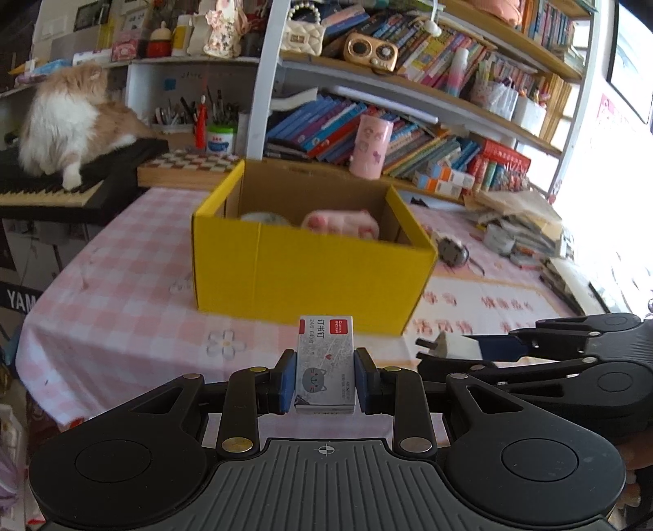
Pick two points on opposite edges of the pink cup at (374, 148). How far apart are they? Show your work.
Physical size ≈ 8.2 cm
Edge pixels: (354, 143), (386, 151)
Size in the image = sqrt((386 - 354)^2 + (151 - 143)^2) = 33 px
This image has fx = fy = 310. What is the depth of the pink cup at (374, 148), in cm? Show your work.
Depth = focal length * physical size / size in the image = 310 * 8.2 / 33 = 77.0 cm
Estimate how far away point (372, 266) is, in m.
0.287
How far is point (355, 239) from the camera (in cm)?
26.9
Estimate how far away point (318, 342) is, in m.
0.147
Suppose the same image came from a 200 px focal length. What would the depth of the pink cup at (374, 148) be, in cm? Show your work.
Depth = focal length * physical size / size in the image = 200 * 8.2 / 33 = 49.7 cm
